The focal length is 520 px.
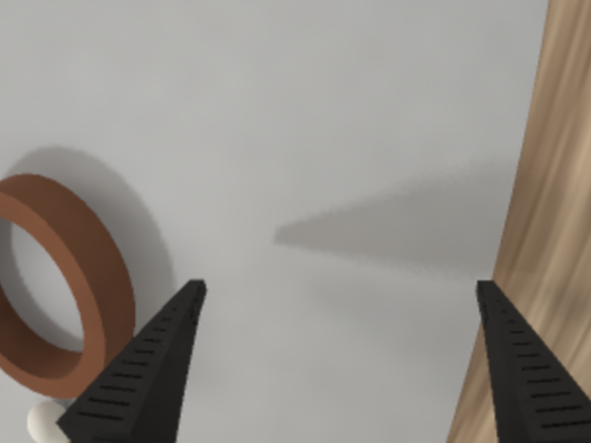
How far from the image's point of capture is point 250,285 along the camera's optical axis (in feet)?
0.625

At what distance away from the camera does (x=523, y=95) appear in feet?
0.465

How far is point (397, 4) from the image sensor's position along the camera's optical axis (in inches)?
5.66

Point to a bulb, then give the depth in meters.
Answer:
(48, 428), 0.233 meters

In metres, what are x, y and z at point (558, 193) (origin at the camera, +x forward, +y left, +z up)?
(0.149, -0.082, 0.009)

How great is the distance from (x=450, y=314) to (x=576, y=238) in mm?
50

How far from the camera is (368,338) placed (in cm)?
18.4

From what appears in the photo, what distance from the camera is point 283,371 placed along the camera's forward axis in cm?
20.0

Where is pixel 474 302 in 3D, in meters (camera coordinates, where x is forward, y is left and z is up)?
(0.168, -0.060, -0.028)

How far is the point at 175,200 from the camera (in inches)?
7.38

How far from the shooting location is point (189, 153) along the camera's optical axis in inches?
7.07

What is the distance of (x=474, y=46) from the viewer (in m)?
0.141
